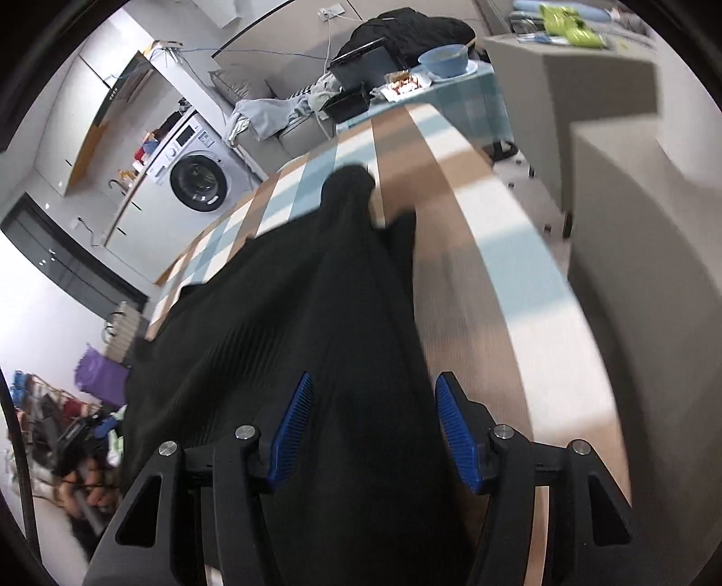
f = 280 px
(1) From the camera, how far is point (199, 153), in metres? Digits only.
Solution: 1.47
(2) Depth comparison between point (416, 179) and point (225, 103): which is farther?
Solution: point (225, 103)
(3) depth of point (151, 252)
Use metres. Digits only.
Solution: 2.28
(4) Please compute the straight-line distance between point (203, 135) and point (172, 290). Use metres. Digits only.
Solution: 1.71
(5) distance from camera to point (172, 290), in metres? Digits only.
Solution: 0.53
(6) How far into the scene is point (203, 135), counting from the camera, in metres? Digits only.
Solution: 1.43
(7) I'm checking: point (498, 434) further than 0.17 m from the camera? Reply YES or NO.
Solution: NO.
